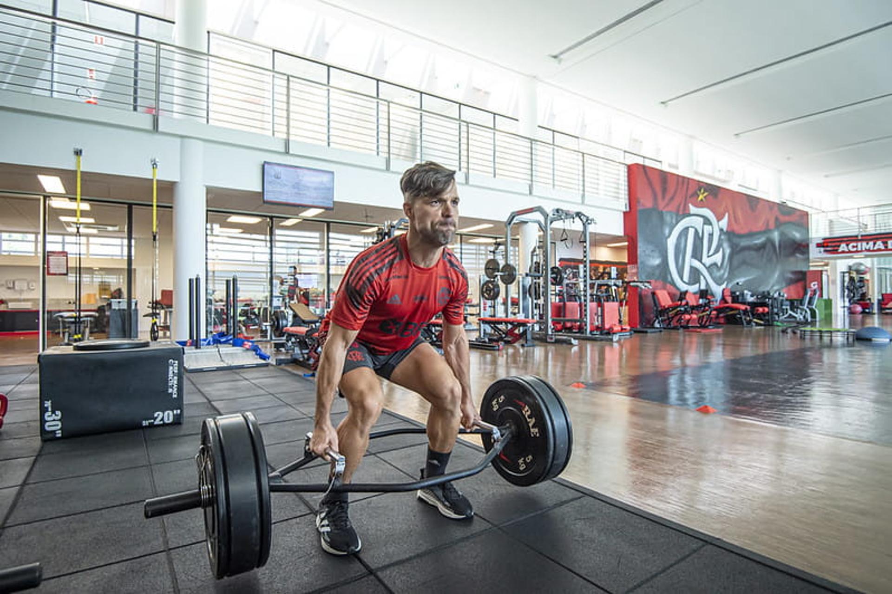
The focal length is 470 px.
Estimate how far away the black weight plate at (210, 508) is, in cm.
102.1
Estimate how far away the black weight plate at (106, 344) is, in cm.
238.7
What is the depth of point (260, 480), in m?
1.01
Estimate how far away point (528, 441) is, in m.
1.51
